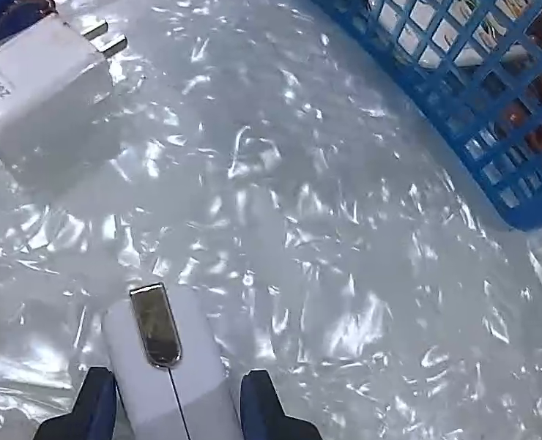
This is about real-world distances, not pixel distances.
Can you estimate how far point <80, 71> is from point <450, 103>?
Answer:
about 13.9 centimeters
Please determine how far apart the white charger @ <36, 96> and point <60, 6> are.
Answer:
about 7.9 centimeters
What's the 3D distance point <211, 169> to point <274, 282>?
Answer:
about 4.5 centimeters
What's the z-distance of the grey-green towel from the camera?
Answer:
no grey-green towel in view
